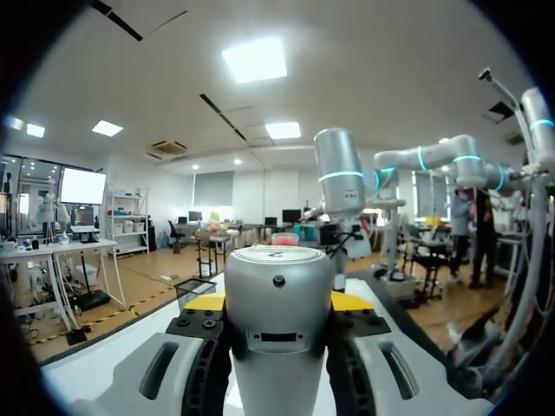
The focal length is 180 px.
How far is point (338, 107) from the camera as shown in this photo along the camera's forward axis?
2379 mm

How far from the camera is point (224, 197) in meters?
5.169

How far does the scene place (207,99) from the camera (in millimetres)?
2036

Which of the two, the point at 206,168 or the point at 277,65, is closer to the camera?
the point at 277,65

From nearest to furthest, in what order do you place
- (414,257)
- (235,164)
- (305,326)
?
1. (305,326)
2. (414,257)
3. (235,164)

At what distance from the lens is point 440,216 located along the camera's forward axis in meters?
3.393

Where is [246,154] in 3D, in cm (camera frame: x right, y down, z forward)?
(-85.5, -145.0, 425.3)

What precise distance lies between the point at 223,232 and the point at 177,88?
2066 mm

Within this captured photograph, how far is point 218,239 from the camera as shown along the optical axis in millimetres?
2067

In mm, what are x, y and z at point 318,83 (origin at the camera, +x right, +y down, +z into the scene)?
(461, -1639, 1846)

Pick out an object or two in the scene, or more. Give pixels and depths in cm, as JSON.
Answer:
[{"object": "probe", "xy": [279, 321], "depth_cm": 6.6}]

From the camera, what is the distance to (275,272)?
0.225ft

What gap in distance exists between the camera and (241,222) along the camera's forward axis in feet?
16.499

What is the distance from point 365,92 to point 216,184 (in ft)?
15.142

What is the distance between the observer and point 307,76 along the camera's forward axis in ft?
5.654

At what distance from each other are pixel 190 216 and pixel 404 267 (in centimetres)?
553.5

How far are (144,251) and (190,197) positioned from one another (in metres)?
2.455

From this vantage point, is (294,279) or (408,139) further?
(408,139)
